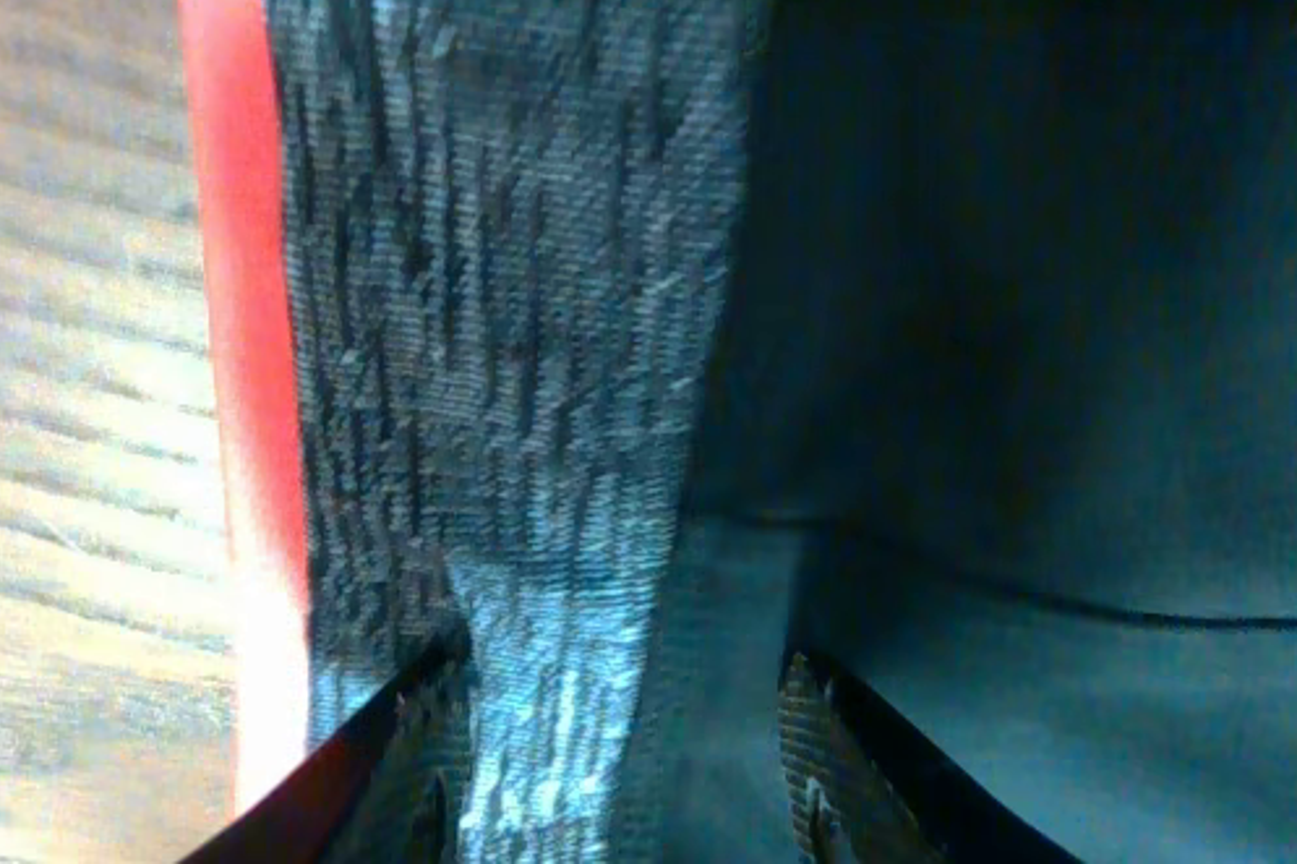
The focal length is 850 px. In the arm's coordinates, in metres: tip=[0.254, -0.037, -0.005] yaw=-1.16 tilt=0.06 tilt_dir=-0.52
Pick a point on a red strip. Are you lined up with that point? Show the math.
Red strip: at (212, 14)
Where the gripper would land: (619, 688)
Error right in the image ≈ -0.033 m
Error up in the image ≈ 0.070 m
Image right, in the arm's axes = (cos(yaw), sin(yaw)) = (cos(-1.16), sin(-1.16)) = (0.399, -0.917)
Image up, in the arm's axes = (-sin(yaw), cos(yaw)) = (0.917, 0.399)
Move = error right × image right + error up × image up = -0.033 × (0.399, -0.917) + 0.070 × (0.917, 0.399) = (0.051, 0.058) m
New position = tip + move = (0.254, -0.037) + (0.051, 0.058) = (0.305, 0.021) m
Length of the move = √(0.051² + 0.058²) = 0.077 m
Lined up (within 0.02 m)? 0.077 ≥ 0.02, so no
